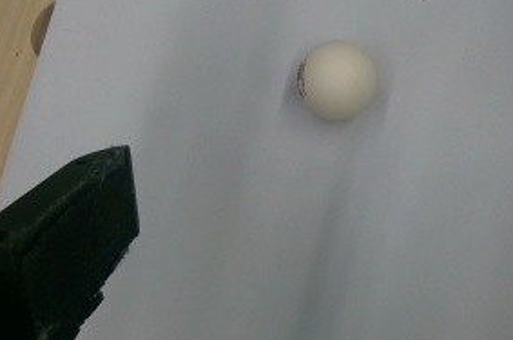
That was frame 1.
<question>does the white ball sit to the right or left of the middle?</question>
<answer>right</answer>
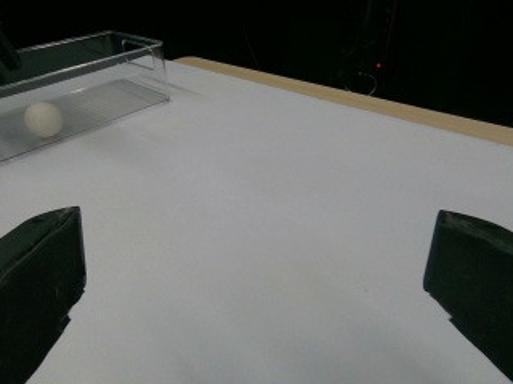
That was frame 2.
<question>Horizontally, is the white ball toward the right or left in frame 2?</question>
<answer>left</answer>
